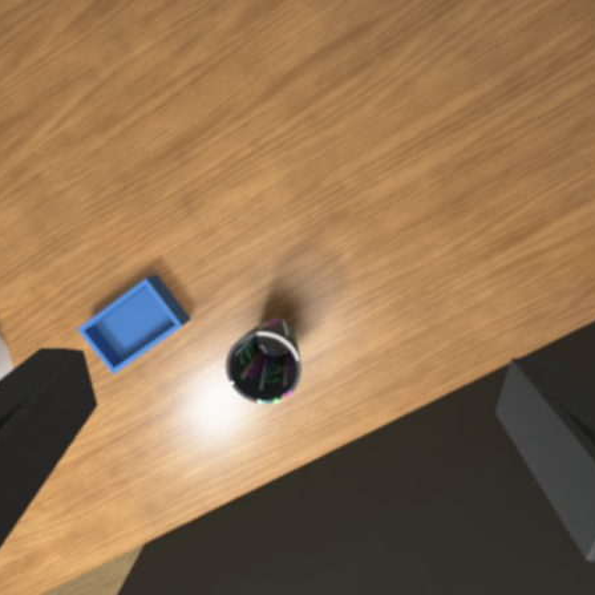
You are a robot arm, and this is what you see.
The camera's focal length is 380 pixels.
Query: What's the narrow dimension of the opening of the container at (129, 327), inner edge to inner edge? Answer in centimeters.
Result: 4.9
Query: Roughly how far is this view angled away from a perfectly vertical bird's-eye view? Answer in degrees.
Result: 14
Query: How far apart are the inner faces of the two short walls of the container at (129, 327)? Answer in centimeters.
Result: 8.3
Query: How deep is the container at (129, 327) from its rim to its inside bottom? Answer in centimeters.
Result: 2.0
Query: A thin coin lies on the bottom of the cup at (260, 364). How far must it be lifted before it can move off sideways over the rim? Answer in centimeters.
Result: 7.4
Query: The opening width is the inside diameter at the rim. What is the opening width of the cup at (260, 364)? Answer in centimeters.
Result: 5.9
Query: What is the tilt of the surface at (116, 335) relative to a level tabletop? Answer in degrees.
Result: 0
